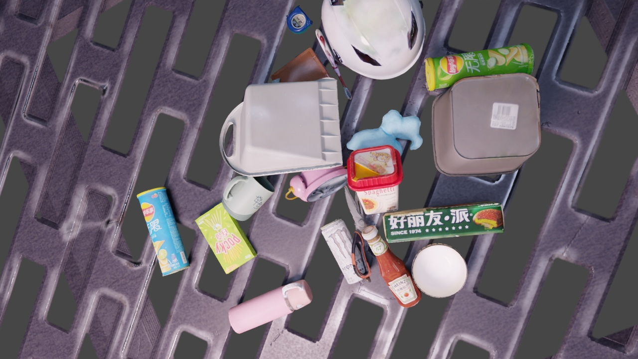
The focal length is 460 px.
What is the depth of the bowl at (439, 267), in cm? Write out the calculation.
Opposite edges: (410, 271), (467, 270)
Actual size across the line of sight ≈ 12.5 cm
Apparent size = √((467 − 410)² + (271 − 270)²) = 57 px
Distance = focal length × actual size / apparent size = 460 × 12.5 / 57 = 100.9 cm
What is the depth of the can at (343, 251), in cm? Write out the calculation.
Opposite edges: (330, 222), (359, 281)
Actual size across the line of sight ≈ 15.3 cm
Apparent size = √((359 − 330)² + (281 − 222)²) = 66 px
Distance = focal length × actual size / apparent size = 460 × 15.3 / 66 = 106.6 cm
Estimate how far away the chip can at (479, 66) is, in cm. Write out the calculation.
Opposite edges: (425, 75), (534, 58)
Actual size across the line of sight ≈ 23.7 cm
Apparent size = √((534 − 425)² + (75 − 58)²) = 110 px
Distance = focal length × actual size / apparent size = 460 × 23.7 / 110 = 99.1 cm
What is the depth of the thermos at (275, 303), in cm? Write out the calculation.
Opposite edges: (229, 323), (310, 289)
Actual size across the line of sight ≈ 20.6 cm
Apparent size = √((310 − 229)² + (323 − 289)²) = 88 px
Distance = focal length × actual size / apparent size = 460 × 20.6 / 88 = 107.7 cm
